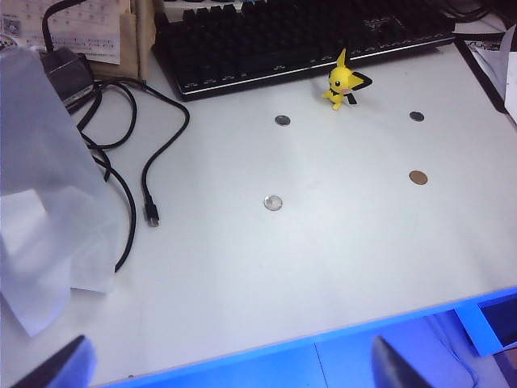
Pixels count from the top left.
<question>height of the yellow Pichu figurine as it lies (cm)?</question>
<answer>5 centimeters</answer>
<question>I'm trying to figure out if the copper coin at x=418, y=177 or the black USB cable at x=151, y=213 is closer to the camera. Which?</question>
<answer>the black USB cable</answer>
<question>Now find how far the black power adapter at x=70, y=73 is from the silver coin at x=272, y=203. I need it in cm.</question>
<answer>26 centimeters</answer>
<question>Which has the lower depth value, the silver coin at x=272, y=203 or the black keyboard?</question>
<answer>the silver coin</answer>
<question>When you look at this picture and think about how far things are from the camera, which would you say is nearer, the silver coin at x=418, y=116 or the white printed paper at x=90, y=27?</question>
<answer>the white printed paper</answer>
